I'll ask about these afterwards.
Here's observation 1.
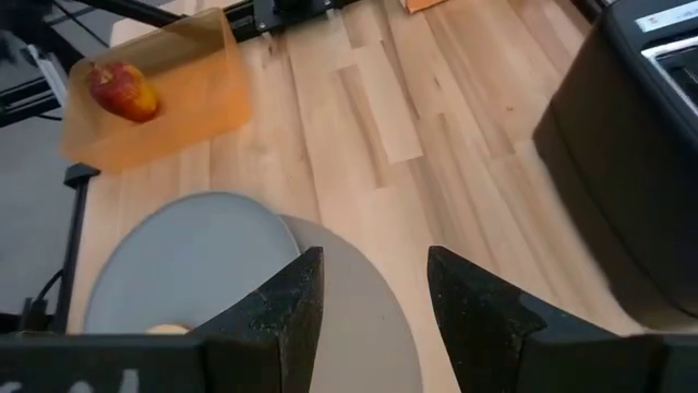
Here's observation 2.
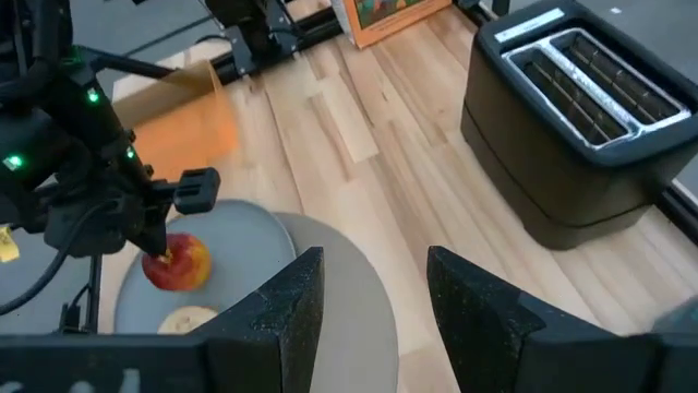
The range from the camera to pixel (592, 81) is 0.343 meters.
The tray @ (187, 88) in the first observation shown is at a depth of 0.553 meters.
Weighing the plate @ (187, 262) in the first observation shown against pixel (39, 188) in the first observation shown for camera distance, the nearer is the plate @ (187, 262) in the first observation shown.
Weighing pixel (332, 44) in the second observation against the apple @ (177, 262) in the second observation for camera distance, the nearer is the apple @ (177, 262) in the second observation.
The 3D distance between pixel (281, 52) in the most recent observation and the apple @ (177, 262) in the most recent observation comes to 0.452 meters.
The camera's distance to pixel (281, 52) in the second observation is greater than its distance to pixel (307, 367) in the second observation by 0.599 meters.
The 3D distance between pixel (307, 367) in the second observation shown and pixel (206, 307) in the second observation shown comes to 0.436 meters.
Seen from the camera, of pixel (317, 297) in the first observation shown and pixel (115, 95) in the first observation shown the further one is pixel (115, 95) in the first observation shown.
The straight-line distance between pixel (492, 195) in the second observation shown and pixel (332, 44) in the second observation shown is 0.437 meters.
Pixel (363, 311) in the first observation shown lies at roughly 0.357 meters from the camera.
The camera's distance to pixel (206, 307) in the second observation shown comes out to 0.466 meters.
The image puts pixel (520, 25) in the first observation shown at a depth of 0.467 meters.
